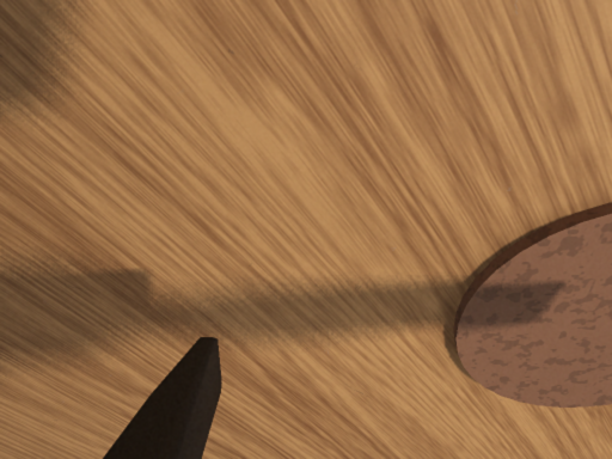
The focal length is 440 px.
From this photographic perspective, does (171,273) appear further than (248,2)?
Yes

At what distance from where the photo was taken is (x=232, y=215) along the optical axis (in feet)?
0.395

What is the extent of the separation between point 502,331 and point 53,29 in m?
0.144

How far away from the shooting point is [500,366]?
0.490 ft

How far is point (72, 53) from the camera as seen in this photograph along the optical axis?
0.095 metres

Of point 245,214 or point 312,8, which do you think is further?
point 245,214

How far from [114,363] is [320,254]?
0.318 ft

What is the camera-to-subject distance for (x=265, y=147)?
0.351 ft

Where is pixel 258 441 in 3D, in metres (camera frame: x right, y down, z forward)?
(-0.021, 0.096, 0.199)

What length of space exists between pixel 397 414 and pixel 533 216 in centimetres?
10.3

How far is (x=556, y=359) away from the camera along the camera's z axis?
14.5 centimetres

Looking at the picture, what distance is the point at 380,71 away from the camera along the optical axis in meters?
0.094

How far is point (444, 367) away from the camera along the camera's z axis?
15.8 cm

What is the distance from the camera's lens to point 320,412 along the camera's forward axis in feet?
0.594

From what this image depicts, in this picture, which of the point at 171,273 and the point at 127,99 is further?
the point at 171,273

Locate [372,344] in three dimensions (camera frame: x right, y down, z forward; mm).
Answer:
(23, 40, 152)

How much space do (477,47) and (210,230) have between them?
80 millimetres
